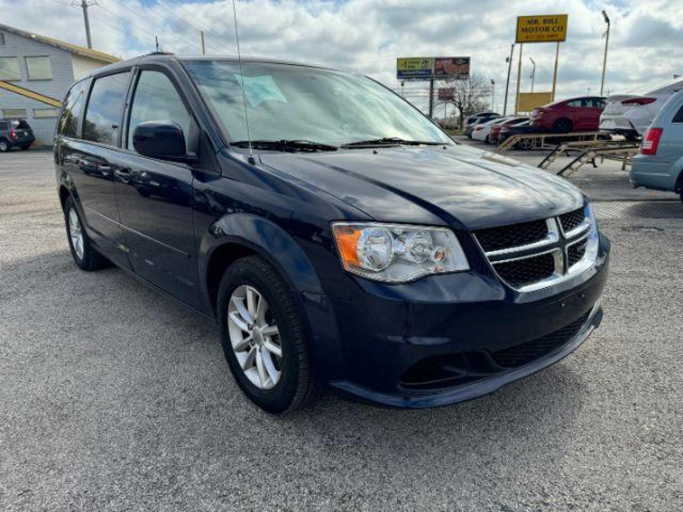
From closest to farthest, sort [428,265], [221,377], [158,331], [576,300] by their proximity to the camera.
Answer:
[428,265] < [576,300] < [221,377] < [158,331]

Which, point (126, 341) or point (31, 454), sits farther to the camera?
point (126, 341)

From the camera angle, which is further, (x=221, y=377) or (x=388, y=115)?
(x=388, y=115)

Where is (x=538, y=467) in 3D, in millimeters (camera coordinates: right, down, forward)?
(804, 864, 2072)

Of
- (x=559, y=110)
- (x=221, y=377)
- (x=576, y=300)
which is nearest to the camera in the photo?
(x=576, y=300)

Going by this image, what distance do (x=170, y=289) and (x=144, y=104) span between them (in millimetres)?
1224

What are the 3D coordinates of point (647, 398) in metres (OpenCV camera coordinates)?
(1.52, 0.71, 2.53)

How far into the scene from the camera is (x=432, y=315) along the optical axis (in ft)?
6.18

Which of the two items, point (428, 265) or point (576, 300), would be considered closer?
point (428, 265)

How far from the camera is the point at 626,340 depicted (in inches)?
125

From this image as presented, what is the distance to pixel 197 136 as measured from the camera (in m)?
2.66

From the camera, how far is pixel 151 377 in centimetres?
287

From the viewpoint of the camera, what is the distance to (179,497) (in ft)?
6.39

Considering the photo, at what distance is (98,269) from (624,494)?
15.1 feet

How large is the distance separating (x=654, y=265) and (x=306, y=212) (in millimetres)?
4078

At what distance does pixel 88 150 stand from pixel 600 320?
3.82 metres

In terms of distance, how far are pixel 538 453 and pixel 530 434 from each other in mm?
128

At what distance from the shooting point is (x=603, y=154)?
9.79 metres

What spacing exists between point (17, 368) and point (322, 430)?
1.93m

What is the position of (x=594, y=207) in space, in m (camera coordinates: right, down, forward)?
(3.87, -0.74, 7.77)

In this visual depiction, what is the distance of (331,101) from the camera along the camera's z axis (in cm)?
325

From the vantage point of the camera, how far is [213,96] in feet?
9.14

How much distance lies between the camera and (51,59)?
3216 cm
